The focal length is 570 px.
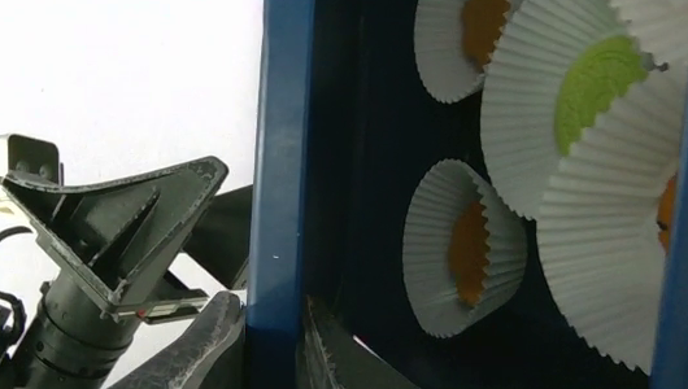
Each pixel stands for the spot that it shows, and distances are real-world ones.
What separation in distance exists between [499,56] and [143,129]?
534mm

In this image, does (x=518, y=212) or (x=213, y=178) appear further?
(x=213, y=178)

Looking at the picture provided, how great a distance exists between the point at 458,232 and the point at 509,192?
0.174 ft

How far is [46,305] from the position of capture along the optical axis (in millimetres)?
307

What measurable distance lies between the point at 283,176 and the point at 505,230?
13.1 centimetres

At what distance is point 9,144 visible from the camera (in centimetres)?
31.5

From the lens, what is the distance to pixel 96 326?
0.984 feet

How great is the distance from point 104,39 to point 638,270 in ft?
2.069

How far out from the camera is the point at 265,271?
118 mm

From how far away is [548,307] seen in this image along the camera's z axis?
0.226 m

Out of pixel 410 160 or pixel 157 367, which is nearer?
pixel 157 367

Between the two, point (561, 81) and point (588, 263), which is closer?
point (588, 263)

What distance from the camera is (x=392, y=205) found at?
0.281 metres

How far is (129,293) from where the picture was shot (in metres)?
0.253

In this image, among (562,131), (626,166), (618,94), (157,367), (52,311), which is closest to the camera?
(157,367)

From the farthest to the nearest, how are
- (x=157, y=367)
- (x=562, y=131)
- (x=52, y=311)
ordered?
(x=52, y=311)
(x=562, y=131)
(x=157, y=367)

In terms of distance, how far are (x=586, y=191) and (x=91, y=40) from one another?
620 mm

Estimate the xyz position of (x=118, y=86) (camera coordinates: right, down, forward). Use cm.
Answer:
(-26.8, -12.9, 65.3)

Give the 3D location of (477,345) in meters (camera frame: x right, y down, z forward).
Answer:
(0.057, 0.066, 0.249)

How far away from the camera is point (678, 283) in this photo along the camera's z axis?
0.351 feet

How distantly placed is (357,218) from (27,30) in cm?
54.4

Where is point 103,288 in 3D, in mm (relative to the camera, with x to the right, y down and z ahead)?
(-114, 44, 253)

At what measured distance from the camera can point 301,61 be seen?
0.116 meters
